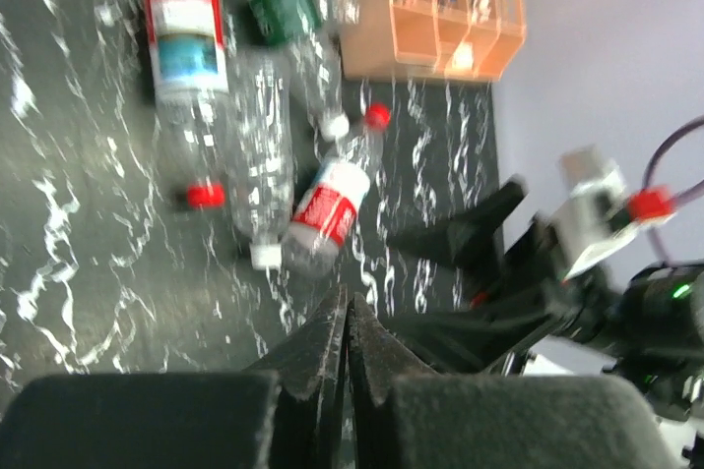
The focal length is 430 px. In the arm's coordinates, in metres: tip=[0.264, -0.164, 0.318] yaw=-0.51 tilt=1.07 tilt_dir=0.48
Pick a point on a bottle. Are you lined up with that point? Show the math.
Bottle: at (326, 211)
Going straight down, the gripper lands at: (105, 250)
Offset right in the image ≈ 0.199 m
Offset up in the image ≈ 0.034 m
Image right, in the arm's axes = (cos(yaw), sin(yaw)) = (cos(-0.51), sin(-0.51)) = (0.873, -0.488)
Image up, in the arm's axes = (-sin(yaw), cos(yaw)) = (0.488, 0.873)
Move = offset right × image right + offset up × image up = 0.199 × (0.873, -0.488) + 0.034 × (0.488, 0.873) = (0.190, -0.067) m
New position = tip + move = (0.264, -0.164) + (0.190, -0.067) = (0.454, -0.231) m
Length of the move = √(0.190² + (-0.067)²) = 0.201 m
Lined up (within 0.02 m)? 0.201 ≥ 0.02, so no
